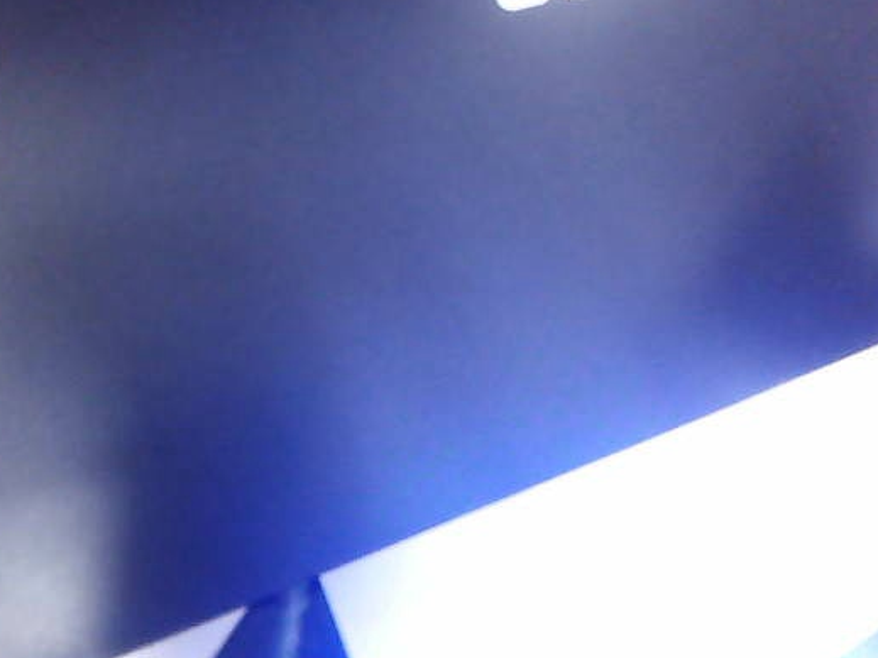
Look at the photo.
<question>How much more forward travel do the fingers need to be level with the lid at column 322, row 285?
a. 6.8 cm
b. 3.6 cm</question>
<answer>b. 3.6 cm</answer>
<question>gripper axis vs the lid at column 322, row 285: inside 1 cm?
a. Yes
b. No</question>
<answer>b. No</answer>
